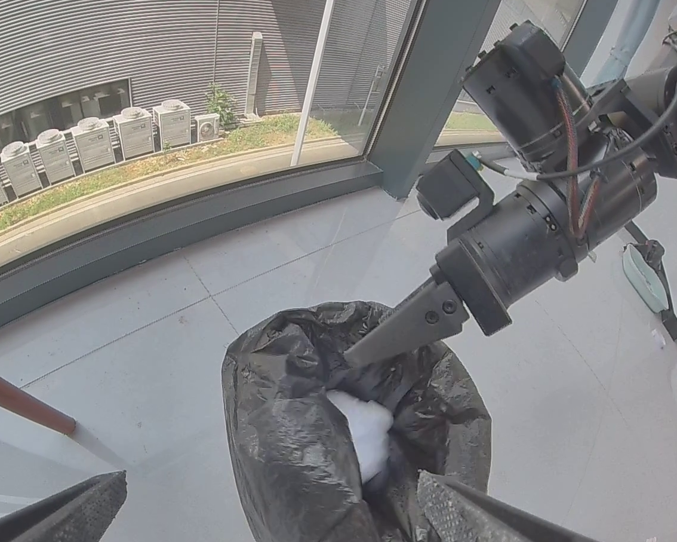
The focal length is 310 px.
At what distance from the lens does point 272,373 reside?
201 millimetres

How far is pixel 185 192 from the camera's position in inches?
23.70

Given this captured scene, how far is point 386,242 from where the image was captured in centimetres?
81.2

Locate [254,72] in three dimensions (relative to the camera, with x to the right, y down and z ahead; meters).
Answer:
(-0.142, -0.388, 0.546)

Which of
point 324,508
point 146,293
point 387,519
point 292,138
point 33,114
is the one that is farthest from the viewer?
point 292,138

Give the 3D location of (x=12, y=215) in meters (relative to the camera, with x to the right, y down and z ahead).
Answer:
(-0.523, -0.124, 0.339)

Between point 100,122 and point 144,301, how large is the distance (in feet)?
1.04

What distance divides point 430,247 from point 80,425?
2.903 feet

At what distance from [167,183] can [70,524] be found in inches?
25.00

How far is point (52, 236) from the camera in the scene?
0.42 metres

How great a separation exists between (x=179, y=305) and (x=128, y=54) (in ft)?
1.40

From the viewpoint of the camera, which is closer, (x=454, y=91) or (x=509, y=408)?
(x=509, y=408)

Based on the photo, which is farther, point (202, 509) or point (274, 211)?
point (274, 211)

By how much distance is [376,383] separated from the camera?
306 millimetres

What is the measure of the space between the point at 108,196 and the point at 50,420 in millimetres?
408

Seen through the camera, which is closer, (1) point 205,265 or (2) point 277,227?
(1) point 205,265

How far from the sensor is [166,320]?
0.47m

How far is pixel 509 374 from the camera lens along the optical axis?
662mm

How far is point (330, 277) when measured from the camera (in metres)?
0.67

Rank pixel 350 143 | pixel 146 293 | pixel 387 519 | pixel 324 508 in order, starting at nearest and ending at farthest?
pixel 324 508
pixel 387 519
pixel 146 293
pixel 350 143

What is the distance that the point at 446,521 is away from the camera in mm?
70

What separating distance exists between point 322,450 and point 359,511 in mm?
42

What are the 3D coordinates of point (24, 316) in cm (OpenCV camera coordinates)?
(-54.7, 5.7, 36.5)
